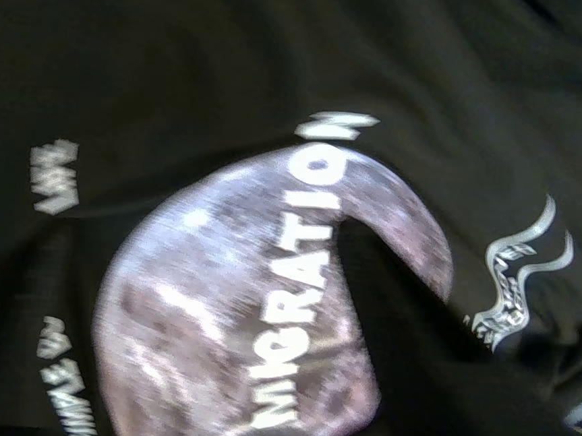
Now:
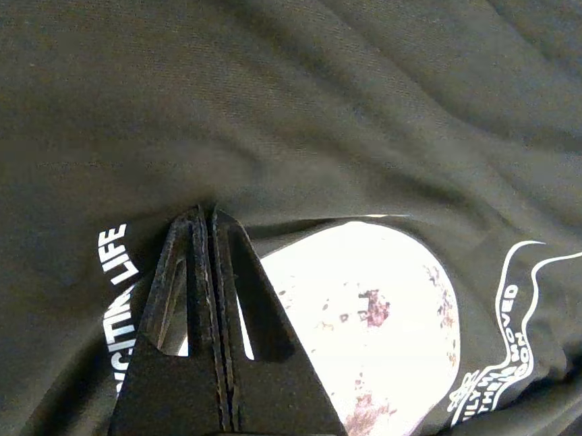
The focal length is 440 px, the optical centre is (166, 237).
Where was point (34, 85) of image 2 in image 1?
out of view
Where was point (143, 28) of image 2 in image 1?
out of view
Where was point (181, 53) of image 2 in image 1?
out of view
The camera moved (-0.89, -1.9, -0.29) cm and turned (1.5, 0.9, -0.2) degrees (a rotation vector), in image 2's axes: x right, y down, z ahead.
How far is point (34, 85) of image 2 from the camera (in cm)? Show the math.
In image 1: out of view, so can't triangulate
Depth ≈ 8.3 cm
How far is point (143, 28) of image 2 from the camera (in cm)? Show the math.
In image 1: out of view, so can't triangulate
Depth ≈ 8.8 cm
